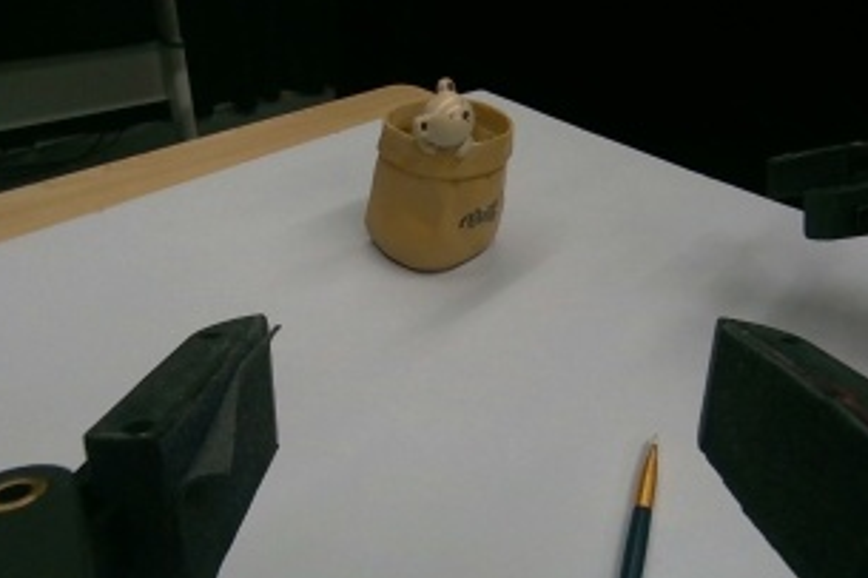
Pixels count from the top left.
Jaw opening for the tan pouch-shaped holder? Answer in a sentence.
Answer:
Edge to edge, the tan pouch-shaped holder spans 3.0 in.
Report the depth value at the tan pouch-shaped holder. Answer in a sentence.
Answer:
The range from the camera to the tan pouch-shaped holder is 13.2 in.
